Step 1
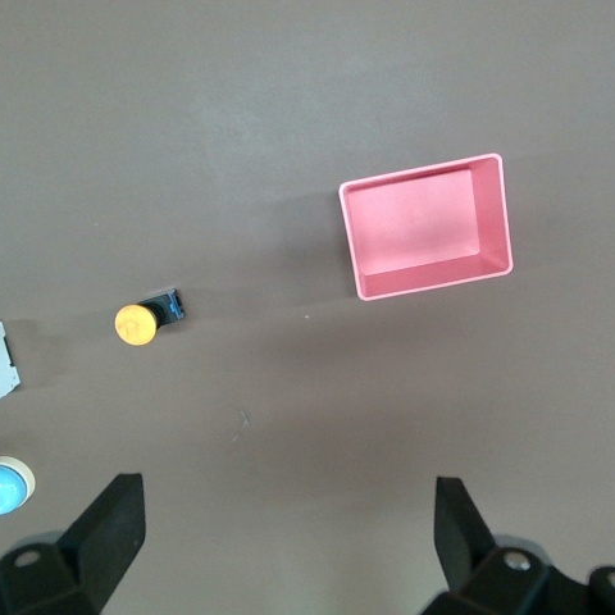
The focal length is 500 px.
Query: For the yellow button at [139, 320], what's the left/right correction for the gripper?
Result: 16.0 cm left
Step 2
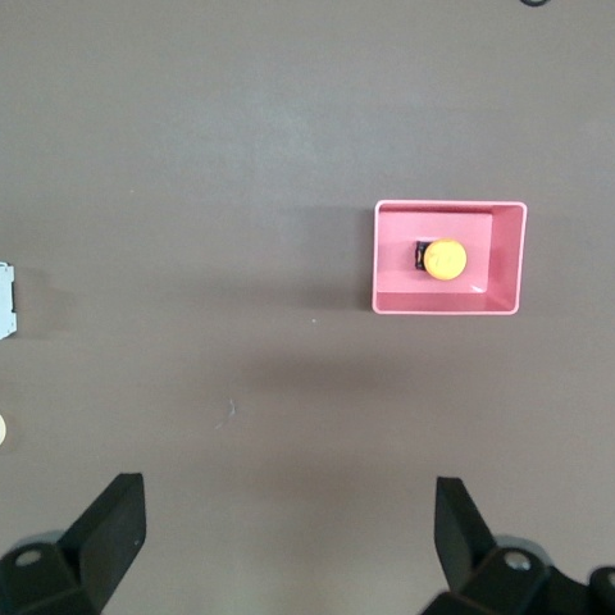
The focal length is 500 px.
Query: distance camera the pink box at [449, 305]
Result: roughly 51.1 cm
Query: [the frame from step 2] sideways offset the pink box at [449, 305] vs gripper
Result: 13.9 cm right
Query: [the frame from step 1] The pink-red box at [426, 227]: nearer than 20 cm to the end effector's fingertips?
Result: no
